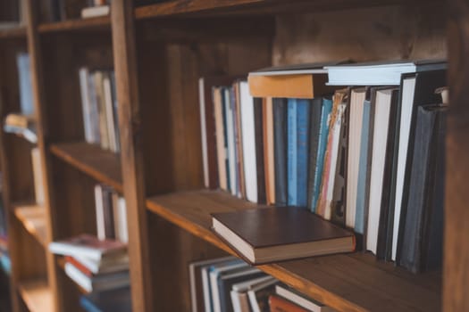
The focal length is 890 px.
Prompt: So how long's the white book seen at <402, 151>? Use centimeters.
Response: 22.1 centimeters.

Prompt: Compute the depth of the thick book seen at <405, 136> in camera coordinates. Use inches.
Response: 42.0 inches.

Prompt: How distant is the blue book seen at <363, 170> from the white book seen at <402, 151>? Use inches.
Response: 3.7 inches.

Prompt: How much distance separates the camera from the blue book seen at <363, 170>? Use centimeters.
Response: 115.6 centimeters.

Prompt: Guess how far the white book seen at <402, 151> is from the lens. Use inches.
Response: 42.2 inches.

